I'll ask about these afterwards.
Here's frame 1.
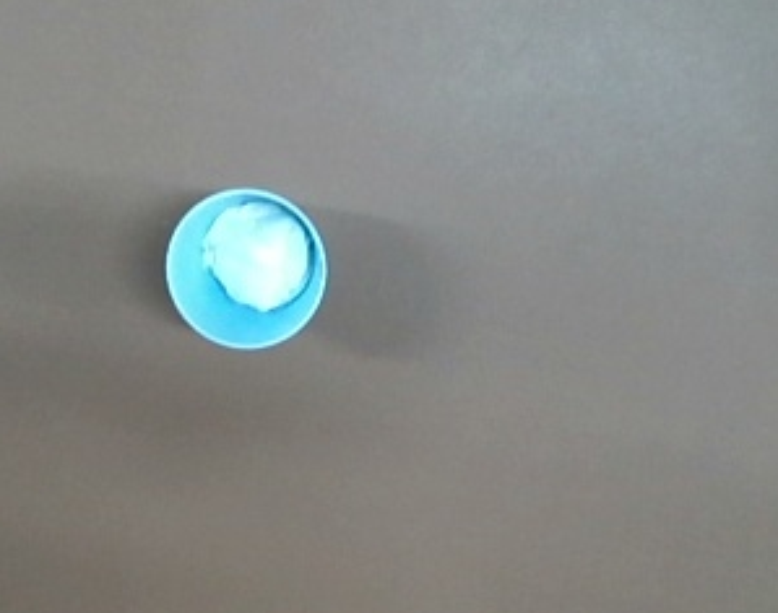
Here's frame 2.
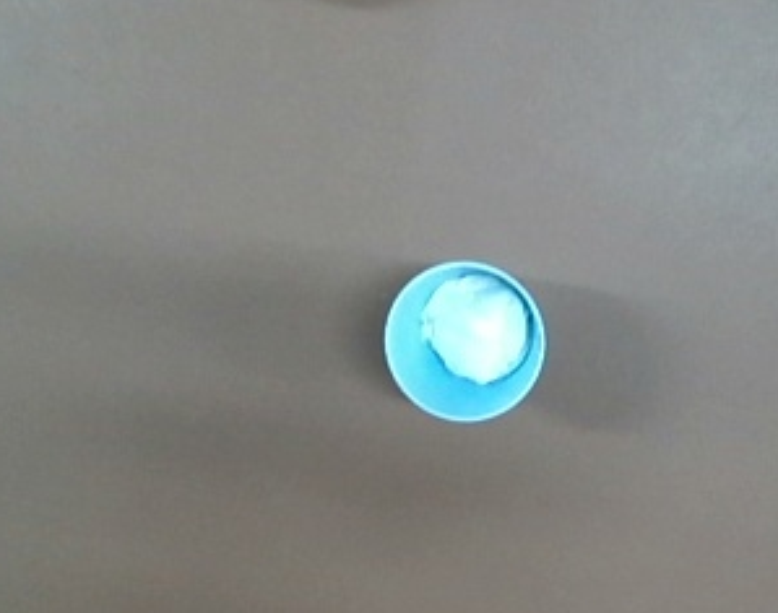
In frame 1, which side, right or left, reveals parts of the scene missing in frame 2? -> Right
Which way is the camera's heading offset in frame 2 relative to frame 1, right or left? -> Left
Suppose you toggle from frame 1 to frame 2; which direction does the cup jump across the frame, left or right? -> Right
